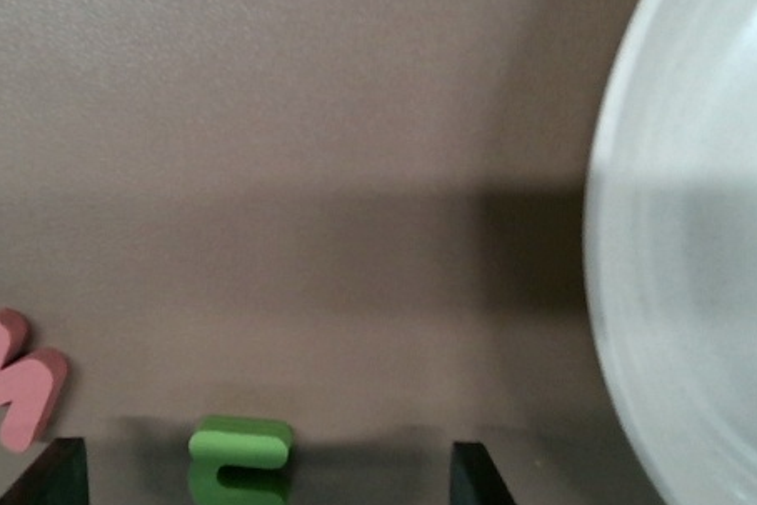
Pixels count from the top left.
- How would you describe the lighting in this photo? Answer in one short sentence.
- The lighting is fairly dim, with soft shadows across the surface.
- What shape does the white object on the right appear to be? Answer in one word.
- Round
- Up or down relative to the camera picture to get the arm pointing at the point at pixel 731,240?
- up
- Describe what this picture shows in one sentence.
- A close view of a brownish-grey surface with a round white object partly in view on the right, a green piece and a pink piece near the bottom left, and dark gripper tips at the bottom edge.
